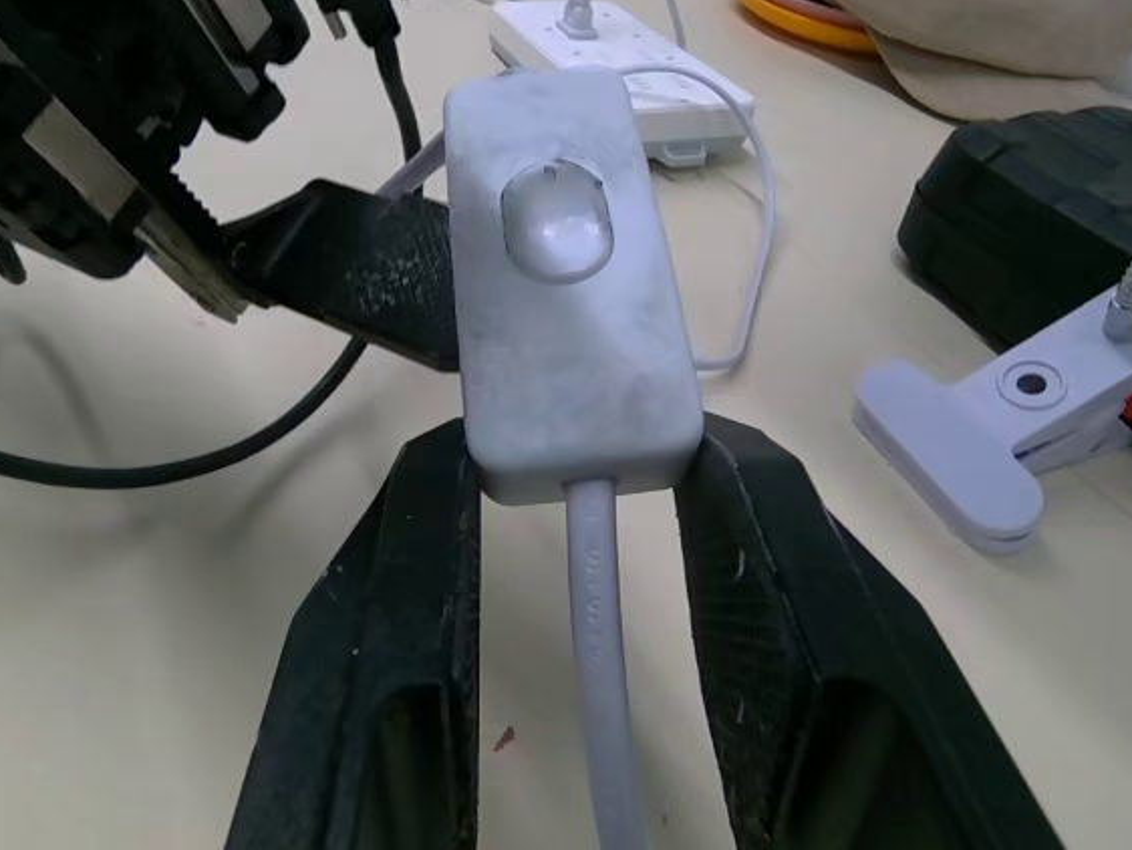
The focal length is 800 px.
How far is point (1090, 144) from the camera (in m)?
0.33
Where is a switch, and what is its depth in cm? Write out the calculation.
Pixel: (562, 278)
Opposite edges: (456, 295), (673, 272)
Span in pixels = √((673 − 456)² + (295 − 272)²) = 218 px
Physical span ≈ 2.6 cm
Depth = focal length × physical span / span in pixels = 800 × 2.6 / 218 = 9.5 cm
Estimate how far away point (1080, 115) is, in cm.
34.8
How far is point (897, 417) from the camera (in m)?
0.27
